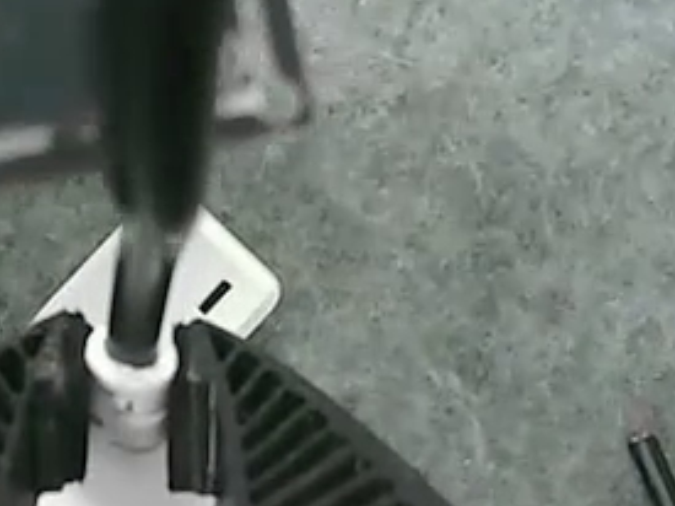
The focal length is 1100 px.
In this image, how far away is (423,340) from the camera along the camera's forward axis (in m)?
0.22

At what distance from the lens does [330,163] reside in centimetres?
22.1

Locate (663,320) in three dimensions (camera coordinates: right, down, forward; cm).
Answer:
(6.4, 1.3, 23.1)

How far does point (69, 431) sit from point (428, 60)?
0.13 metres

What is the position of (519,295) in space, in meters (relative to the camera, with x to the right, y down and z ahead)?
(0.035, 0.008, 0.226)

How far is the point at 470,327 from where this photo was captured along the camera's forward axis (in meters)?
0.22

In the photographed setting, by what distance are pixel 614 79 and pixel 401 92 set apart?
44mm

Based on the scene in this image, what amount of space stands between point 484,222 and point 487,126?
0.76 inches

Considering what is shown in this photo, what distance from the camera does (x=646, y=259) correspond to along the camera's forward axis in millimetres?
231

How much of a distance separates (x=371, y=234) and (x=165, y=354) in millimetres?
105

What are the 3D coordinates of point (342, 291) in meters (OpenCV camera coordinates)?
(0.001, 0.007, 0.220)

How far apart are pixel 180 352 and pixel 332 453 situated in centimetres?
2.4

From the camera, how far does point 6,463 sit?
0.10 m

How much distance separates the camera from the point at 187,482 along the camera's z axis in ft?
0.38

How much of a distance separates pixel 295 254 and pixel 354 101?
0.108 feet

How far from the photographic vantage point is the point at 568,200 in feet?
0.75

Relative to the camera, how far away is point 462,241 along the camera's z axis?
0.23 meters

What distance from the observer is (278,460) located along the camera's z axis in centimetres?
10.3
